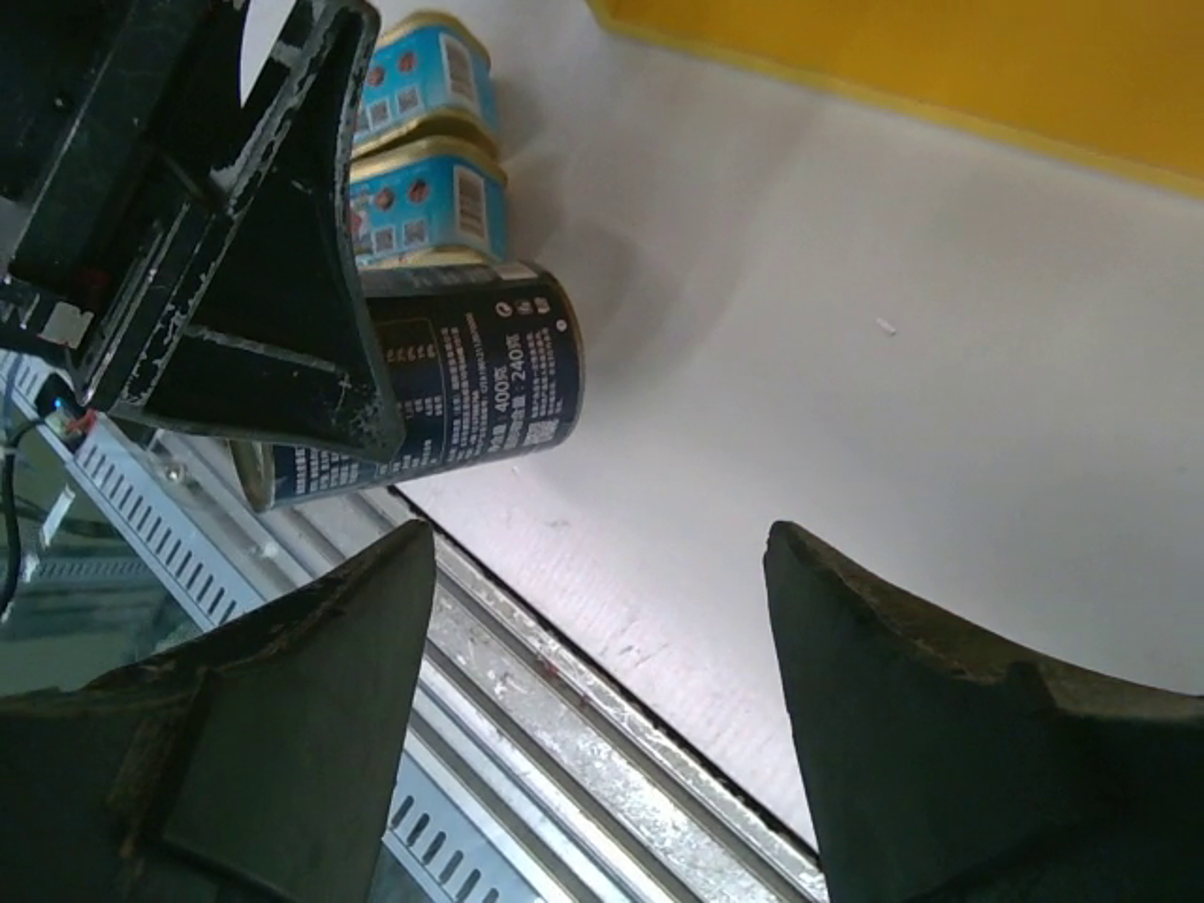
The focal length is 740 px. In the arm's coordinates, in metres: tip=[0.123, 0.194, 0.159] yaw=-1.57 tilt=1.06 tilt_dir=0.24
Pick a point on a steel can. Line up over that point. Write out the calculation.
Steel can: at (478, 339)
Where the gripper would land: (747, 536)
Offset right in the image ≈ -0.065 m
Offset up in the image ≈ 0.062 m
Image right, in the arm's axes = (cos(yaw), sin(yaw)) = (cos(-1.57), sin(-1.57)) = (0.001, -1.000)
Image up, in the arm's axes = (-sin(yaw), cos(yaw)) = (1.000, 0.001)
Move = offset right × image right + offset up × image up = -0.065 × (0.001, -1.000) + 0.062 × (1.000, 0.001) = (0.062, 0.065) m
Goal = tip + move = (0.123, 0.194) + (0.062, 0.065) = (0.185, 0.259) m
Length of the move = √(0.062² + 0.065²) = 0.090 m
Lined up before the move (within 0.02 m)? 0.090 ≥ 0.02, so no
